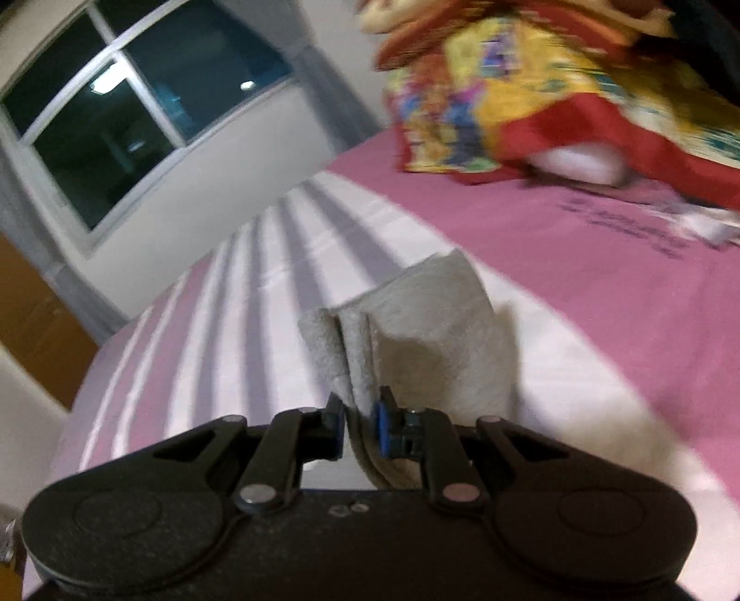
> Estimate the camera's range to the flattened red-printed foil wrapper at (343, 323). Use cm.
not in frame
